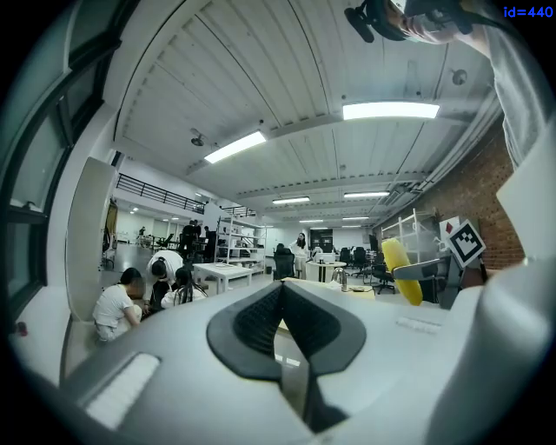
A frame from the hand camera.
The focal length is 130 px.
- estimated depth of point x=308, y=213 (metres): 5.41
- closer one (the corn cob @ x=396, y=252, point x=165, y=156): corn cob @ x=396, y=252
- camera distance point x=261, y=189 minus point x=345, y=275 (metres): 2.85
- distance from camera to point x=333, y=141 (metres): 1.93
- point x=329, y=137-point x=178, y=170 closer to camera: point x=329, y=137
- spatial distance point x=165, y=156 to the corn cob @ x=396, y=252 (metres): 3.73
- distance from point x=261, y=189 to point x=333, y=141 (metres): 2.53
